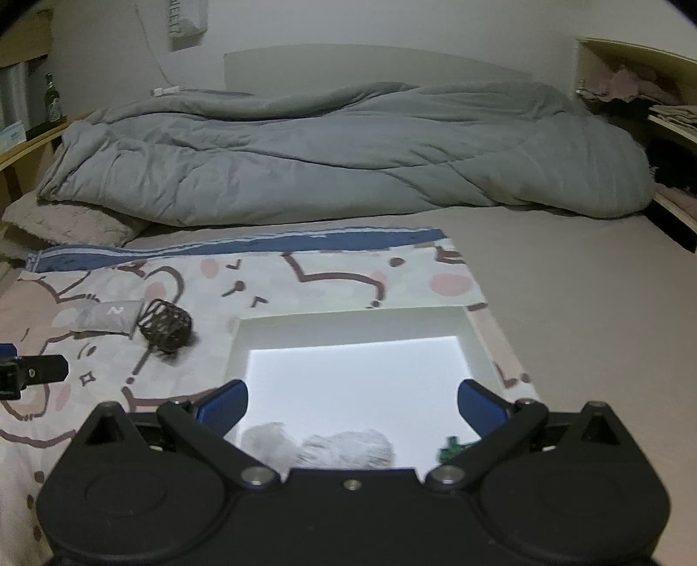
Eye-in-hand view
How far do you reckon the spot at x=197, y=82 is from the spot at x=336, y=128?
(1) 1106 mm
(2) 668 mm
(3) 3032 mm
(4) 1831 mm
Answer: (2)
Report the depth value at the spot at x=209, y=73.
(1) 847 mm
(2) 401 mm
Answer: (1)
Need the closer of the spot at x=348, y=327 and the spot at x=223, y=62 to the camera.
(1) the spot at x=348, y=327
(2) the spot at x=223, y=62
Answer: (1)
